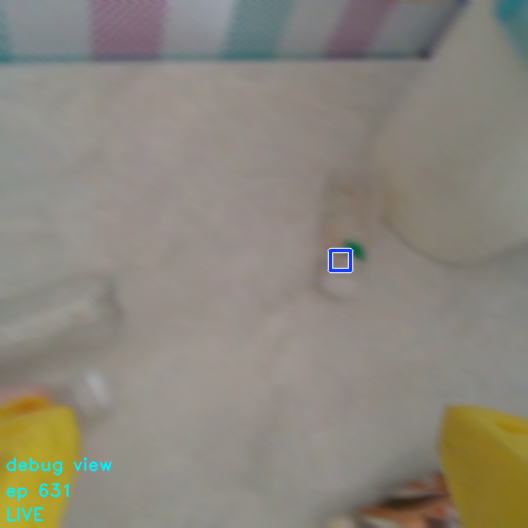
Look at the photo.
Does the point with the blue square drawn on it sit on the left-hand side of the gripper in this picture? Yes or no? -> no
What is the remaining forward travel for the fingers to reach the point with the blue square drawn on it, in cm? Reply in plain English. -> Still 32.9 centimeters.
